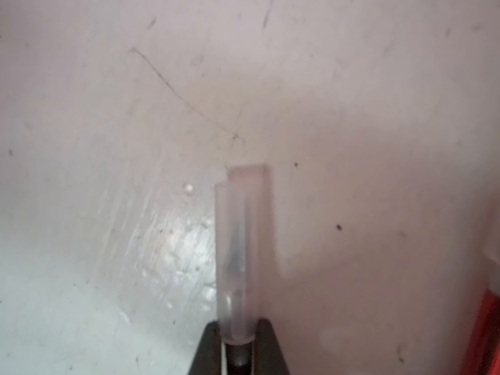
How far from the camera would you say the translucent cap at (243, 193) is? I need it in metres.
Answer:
The translucent cap at (243, 193) sits about 0.093 metres away.
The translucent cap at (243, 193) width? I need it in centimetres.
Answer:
Probably around 1.3 centimetres.
